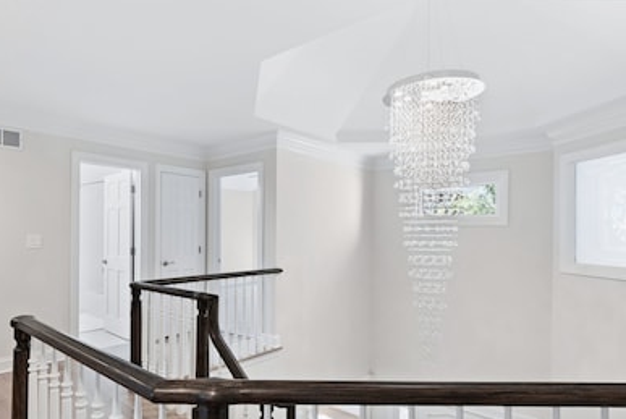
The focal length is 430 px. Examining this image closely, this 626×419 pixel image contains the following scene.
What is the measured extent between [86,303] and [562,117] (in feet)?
19.7

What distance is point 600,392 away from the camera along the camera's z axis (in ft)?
3.96

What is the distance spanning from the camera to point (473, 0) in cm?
324

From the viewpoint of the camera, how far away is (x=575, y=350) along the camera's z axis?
14.8 ft

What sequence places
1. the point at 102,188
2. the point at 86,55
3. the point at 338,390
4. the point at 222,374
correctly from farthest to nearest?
the point at 102,188 > the point at 222,374 > the point at 86,55 > the point at 338,390

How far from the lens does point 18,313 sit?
3495 mm

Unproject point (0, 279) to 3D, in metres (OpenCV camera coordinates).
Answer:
(-2.82, 0.62, 3.39)

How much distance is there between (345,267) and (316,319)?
0.86m

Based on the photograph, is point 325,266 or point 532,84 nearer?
point 532,84

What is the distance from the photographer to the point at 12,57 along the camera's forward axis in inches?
101

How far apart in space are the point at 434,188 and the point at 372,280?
2.78 meters

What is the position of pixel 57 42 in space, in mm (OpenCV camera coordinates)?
(-1576, -1024, 2462)

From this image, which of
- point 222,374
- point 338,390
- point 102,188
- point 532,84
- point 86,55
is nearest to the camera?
point 338,390

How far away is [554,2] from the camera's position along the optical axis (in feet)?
11.4

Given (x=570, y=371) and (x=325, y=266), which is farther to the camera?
(x=325, y=266)

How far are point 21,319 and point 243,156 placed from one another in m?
3.61

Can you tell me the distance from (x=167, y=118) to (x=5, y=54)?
5.61ft

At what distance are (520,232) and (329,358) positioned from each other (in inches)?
103

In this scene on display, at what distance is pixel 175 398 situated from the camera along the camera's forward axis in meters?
1.04

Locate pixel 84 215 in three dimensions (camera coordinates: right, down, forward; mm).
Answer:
(-3246, 88, 5596)

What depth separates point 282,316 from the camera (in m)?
4.79

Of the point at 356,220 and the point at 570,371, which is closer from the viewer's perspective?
the point at 570,371

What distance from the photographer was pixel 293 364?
4917mm
